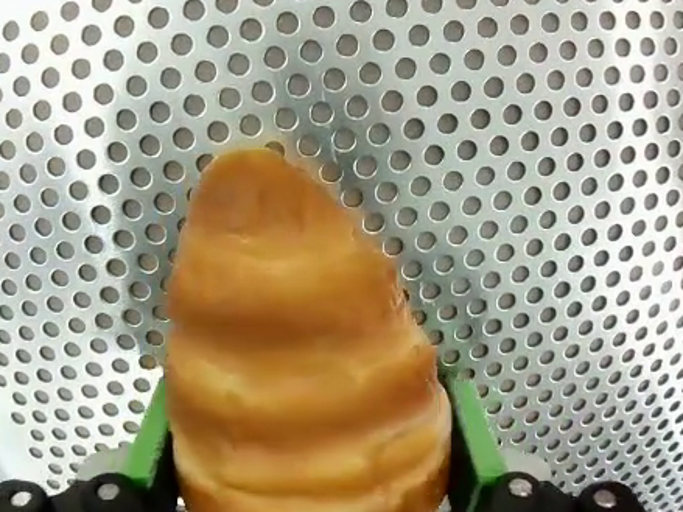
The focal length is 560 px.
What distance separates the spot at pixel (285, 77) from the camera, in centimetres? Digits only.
12
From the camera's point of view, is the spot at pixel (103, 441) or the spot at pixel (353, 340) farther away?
spot at pixel (103, 441)
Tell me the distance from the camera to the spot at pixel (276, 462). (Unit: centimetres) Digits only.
10
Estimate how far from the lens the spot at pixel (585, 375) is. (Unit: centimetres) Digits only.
16
